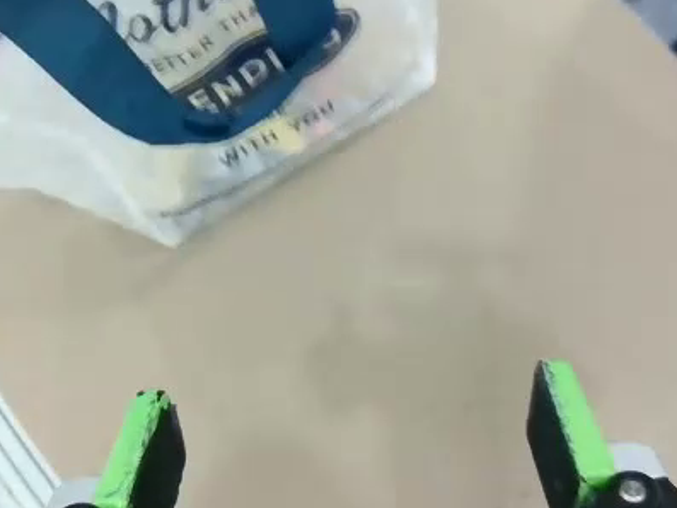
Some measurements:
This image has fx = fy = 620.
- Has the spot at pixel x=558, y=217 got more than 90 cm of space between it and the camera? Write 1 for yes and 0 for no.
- 0
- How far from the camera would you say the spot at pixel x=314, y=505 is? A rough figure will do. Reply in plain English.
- 40 cm or so.
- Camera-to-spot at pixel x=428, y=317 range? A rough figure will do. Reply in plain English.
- Around 41 cm.
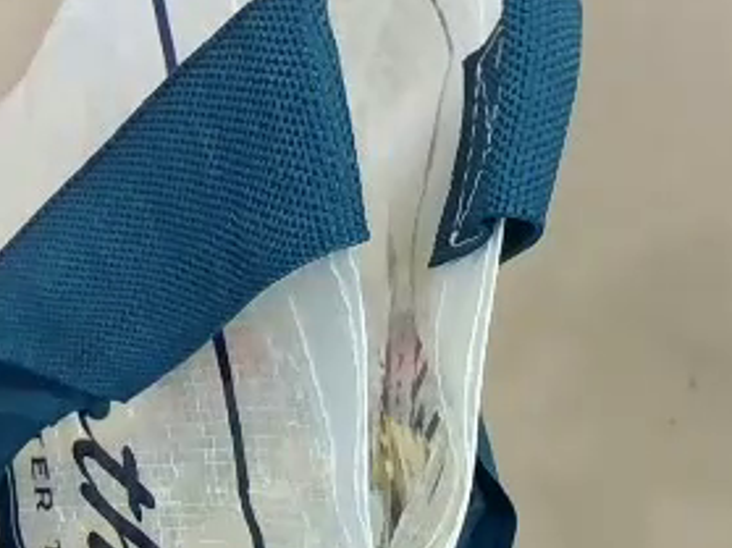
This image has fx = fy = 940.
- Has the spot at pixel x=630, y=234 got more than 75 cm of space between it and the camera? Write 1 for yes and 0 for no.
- 0
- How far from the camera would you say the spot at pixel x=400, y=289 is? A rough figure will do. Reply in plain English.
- 14 cm or so.
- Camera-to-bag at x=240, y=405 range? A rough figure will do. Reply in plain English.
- Around 14 cm.
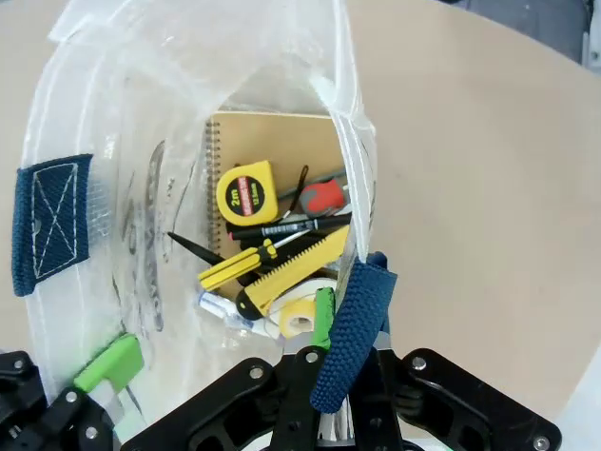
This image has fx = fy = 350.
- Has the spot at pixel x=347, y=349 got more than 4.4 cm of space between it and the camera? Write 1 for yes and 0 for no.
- 1
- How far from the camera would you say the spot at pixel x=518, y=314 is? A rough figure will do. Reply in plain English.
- 37 cm or so.
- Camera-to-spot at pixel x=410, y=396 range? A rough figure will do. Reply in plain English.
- Around 9 cm.
